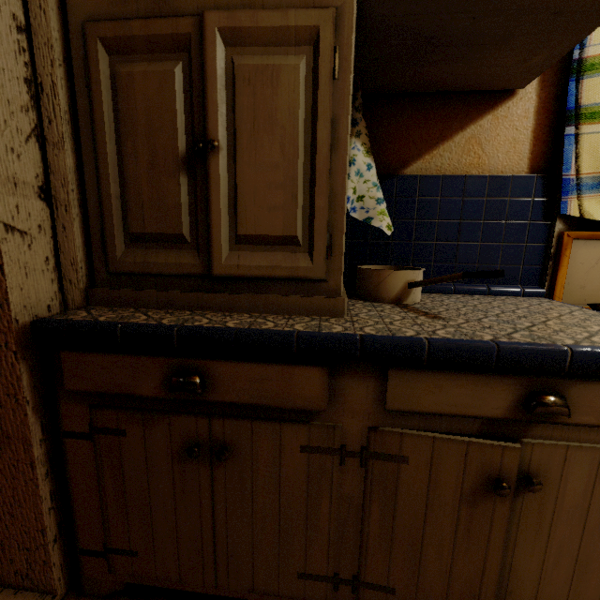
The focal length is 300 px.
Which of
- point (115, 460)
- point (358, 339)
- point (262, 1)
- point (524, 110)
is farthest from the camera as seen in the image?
point (524, 110)

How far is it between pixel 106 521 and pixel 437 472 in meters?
0.84

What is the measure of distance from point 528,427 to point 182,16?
1.19 meters

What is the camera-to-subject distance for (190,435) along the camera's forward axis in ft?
2.33

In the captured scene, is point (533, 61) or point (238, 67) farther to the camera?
point (533, 61)

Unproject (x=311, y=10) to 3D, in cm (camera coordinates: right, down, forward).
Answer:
(3, -63, 65)

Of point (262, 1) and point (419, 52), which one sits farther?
point (419, 52)

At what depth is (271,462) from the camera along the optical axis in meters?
0.70

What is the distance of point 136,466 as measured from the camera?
2.43ft

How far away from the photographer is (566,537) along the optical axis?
0.65 meters

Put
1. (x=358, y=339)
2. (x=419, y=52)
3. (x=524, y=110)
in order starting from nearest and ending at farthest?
(x=358, y=339) → (x=419, y=52) → (x=524, y=110)

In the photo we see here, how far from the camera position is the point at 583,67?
98 cm

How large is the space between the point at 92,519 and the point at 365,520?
712 millimetres

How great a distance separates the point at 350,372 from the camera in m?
0.65

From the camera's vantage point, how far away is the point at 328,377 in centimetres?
62

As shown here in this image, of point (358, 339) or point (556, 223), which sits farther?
point (556, 223)

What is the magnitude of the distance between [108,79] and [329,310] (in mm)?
787

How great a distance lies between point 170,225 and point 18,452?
68 cm

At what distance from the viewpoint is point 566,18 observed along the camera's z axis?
72 cm

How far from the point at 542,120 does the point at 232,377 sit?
1375mm

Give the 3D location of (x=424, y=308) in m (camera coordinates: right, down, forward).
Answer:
(0.37, 0.03, 0.89)

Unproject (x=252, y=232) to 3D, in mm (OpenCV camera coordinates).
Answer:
(-117, -168, 743)

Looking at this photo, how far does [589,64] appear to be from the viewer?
0.97 m
